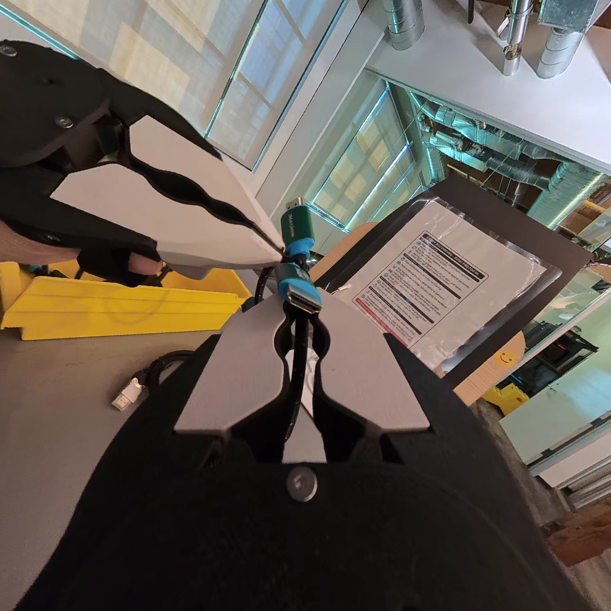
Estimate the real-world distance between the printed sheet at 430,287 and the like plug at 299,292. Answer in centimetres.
~39.0 cm
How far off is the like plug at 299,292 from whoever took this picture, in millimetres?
~100 mm
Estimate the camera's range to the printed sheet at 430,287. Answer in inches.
~16.8 in
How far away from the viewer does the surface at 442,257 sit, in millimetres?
~432 mm
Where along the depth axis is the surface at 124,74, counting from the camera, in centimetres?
~200.1 cm
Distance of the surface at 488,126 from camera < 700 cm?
yes
